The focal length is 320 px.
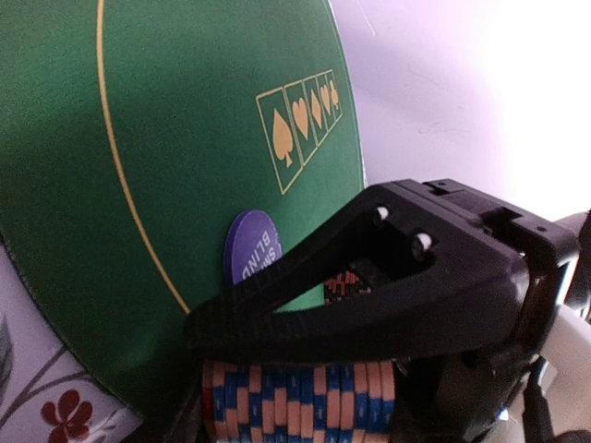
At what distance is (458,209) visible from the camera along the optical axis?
8.0 cm

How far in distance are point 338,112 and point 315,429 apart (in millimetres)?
329

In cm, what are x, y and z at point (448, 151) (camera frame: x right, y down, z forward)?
(28.3, -11.9, 51.9)

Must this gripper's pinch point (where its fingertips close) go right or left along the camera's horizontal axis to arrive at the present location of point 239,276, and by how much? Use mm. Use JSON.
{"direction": "left", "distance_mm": 21}

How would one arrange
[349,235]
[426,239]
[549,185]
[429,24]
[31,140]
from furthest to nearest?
[549,185], [429,24], [349,235], [426,239], [31,140]

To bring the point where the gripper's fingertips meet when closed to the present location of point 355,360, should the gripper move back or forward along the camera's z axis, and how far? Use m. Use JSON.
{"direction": "back", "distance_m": 0.031}

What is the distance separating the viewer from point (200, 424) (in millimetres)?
70

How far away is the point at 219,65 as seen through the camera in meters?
0.119

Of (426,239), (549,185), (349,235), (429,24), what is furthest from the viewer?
(549,185)

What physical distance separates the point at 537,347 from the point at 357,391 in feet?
0.183

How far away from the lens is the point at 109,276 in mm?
68

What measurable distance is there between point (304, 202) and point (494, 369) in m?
0.158

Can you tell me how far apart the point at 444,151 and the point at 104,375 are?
58.4cm

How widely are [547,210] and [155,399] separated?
0.717 meters

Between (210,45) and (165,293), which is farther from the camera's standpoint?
(210,45)

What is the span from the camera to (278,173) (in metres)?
0.170

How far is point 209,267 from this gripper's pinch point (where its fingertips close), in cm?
4.7

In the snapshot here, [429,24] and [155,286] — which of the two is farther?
[429,24]

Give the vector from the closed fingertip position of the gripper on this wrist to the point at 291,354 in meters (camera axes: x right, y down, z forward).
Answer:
(-0.001, -0.022, -0.029)

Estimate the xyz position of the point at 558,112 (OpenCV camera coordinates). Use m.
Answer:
(0.489, -0.194, 0.415)

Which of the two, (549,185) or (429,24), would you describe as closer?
(429,24)

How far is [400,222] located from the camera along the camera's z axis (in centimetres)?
8.5

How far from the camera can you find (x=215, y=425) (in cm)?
6.9

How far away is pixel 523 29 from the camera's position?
14.71 inches

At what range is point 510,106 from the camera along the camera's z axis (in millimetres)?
446

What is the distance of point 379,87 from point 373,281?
494mm

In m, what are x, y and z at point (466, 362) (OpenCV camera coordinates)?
(0.048, 0.040, 0.071)
